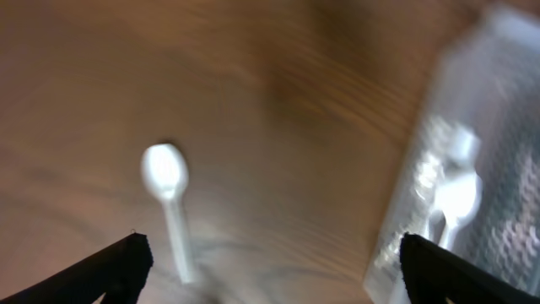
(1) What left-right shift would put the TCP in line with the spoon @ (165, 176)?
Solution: Close to 13.1 centimetres to the left.
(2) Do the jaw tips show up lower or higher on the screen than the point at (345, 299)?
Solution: The jaw tips are higher in the picture.
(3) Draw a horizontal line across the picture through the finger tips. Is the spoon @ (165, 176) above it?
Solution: Yes.
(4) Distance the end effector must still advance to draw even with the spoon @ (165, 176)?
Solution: 21.2 centimetres.
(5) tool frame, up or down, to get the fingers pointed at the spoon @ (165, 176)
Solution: It's down.
